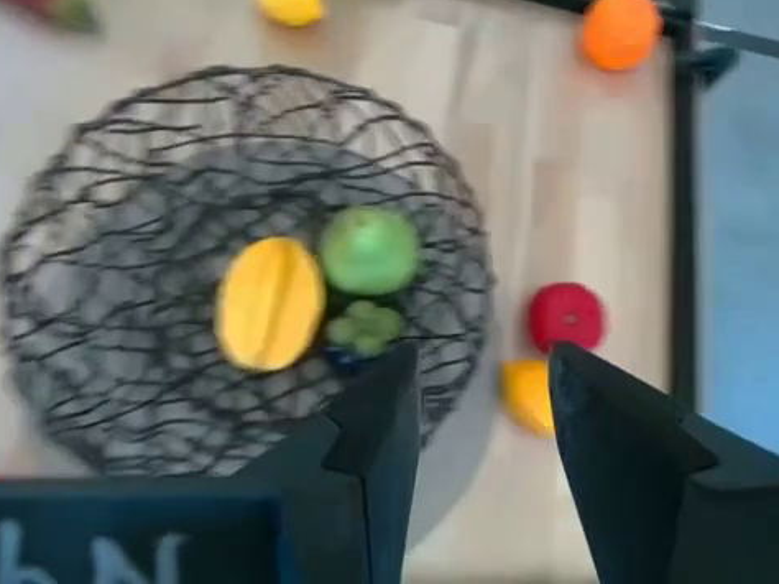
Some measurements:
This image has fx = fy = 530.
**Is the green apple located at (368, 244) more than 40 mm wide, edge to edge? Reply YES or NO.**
YES

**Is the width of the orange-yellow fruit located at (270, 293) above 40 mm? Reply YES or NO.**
YES

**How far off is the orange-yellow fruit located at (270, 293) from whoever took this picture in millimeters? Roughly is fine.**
382

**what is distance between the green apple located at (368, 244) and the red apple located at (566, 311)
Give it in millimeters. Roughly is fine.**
177

